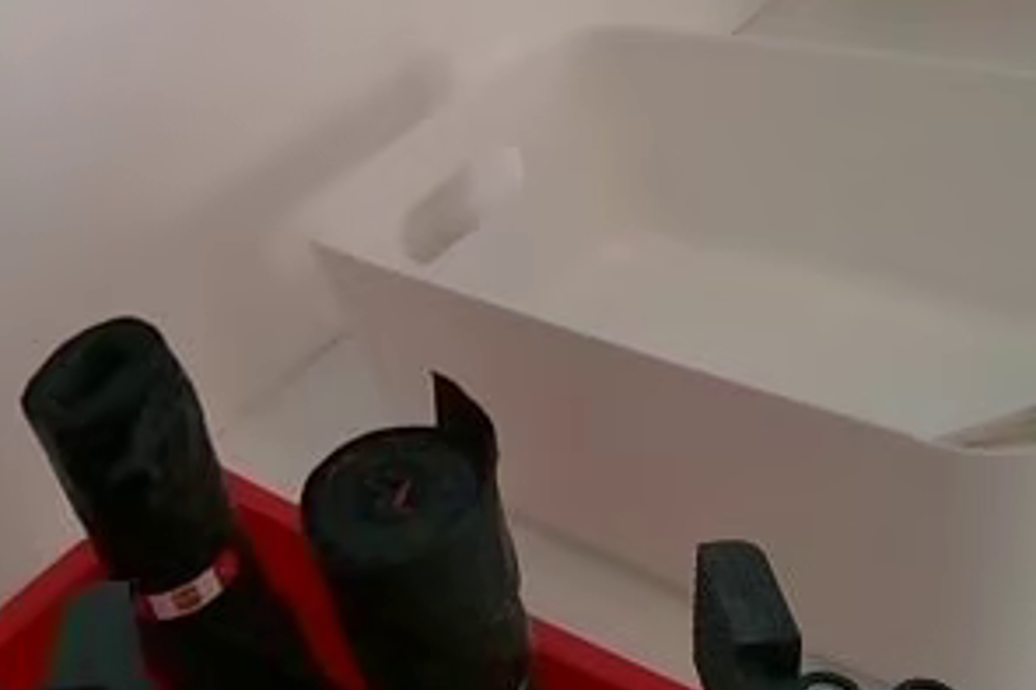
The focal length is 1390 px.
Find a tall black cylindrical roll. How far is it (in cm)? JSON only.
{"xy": [404, 509], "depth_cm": 30.7}
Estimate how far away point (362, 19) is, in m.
0.636
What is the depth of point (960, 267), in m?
0.544
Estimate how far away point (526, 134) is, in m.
0.617
